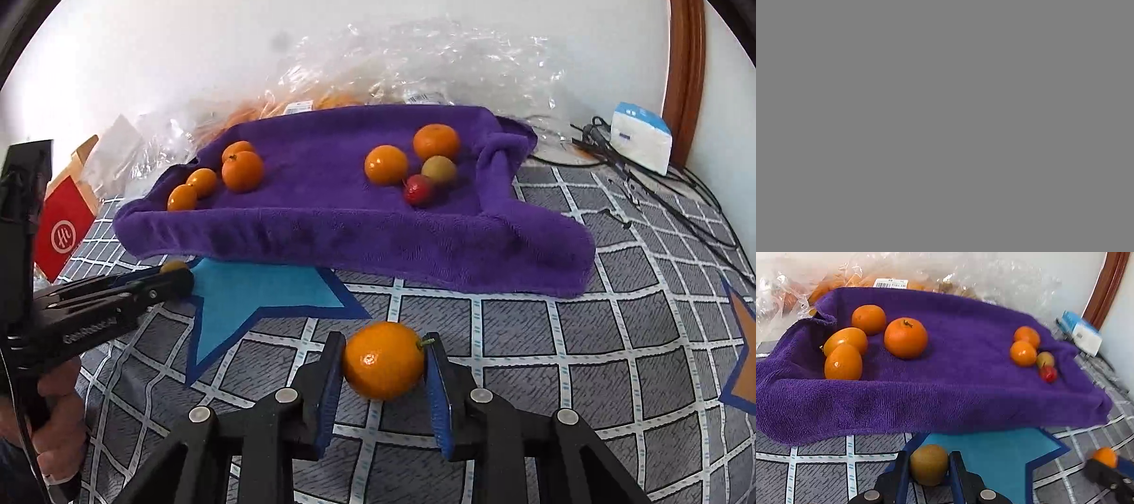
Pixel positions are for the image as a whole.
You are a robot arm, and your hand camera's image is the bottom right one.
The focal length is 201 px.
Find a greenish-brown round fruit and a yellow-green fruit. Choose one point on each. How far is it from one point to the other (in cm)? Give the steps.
Greenish-brown round fruit: pixel (929, 464), depth ≈ 11.0 cm
Yellow-green fruit: pixel (1044, 358), depth ≈ 22.3 cm
Offset in the image plane ≈ 17.7 cm
Depth offset = 22.3 − 11.0 = 11.3 cm
Distance = √(offset in the image plane² + depth offset²) = √(17.7² + 11.3²) = 21.0 cm
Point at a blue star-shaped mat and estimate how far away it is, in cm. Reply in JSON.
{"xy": [997, 460], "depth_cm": 14.1}
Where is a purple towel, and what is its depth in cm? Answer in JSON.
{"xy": [932, 400], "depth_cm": 12.8}
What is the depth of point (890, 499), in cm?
7.7
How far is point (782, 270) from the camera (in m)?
0.193
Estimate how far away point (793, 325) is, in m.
0.139
